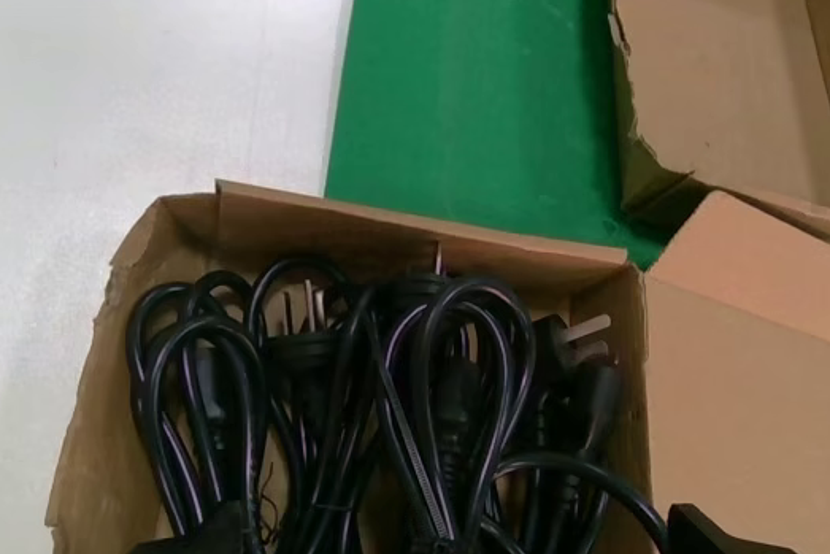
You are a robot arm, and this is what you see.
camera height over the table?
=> Approx. 276 millimeters
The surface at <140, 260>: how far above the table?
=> Approx. 36 millimeters
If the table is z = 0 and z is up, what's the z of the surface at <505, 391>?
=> Approx. 71 millimeters
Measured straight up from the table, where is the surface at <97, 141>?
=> Approx. 0 millimeters
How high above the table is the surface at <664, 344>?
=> Approx. 50 millimeters
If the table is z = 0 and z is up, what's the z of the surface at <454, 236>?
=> Approx. 57 millimeters
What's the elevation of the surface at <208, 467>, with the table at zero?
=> Approx. 37 millimeters
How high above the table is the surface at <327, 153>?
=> Approx. 0 millimeters
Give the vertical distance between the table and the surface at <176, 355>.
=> Approx. 37 millimeters
